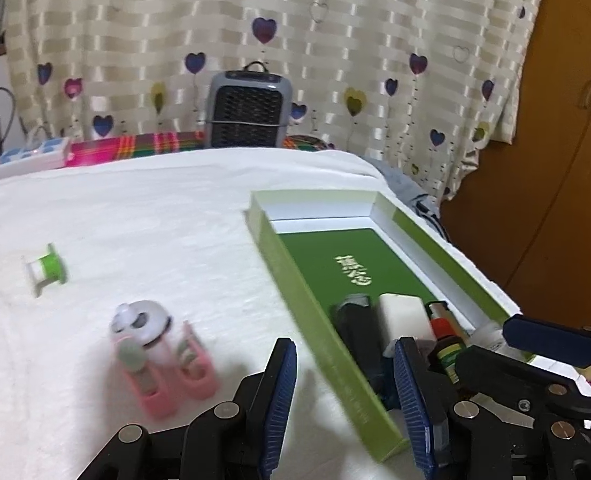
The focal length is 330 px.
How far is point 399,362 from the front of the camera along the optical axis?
0.336ft

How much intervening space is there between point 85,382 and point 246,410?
0.146 meters

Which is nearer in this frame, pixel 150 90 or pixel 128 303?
pixel 128 303

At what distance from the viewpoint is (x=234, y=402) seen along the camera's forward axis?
0.277ft

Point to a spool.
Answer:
(45, 267)

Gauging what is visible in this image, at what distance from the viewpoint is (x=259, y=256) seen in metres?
0.283

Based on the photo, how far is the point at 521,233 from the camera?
0.809 metres

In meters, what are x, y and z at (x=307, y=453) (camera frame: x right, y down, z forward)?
(0.003, 0.113, 0.149)

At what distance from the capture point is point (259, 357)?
0.199 meters

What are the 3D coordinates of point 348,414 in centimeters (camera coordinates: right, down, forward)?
(2.8, 10.1, 17.0)

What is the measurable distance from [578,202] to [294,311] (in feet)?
2.782

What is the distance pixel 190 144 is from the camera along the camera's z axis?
0.512 m

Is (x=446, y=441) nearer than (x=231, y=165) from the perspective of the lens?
Yes

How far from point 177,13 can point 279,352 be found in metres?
0.687

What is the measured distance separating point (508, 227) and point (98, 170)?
1.025m

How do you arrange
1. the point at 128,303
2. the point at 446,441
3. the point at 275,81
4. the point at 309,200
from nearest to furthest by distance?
the point at 446,441 → the point at 128,303 → the point at 309,200 → the point at 275,81

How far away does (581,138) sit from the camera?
587mm

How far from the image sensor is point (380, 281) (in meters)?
0.277
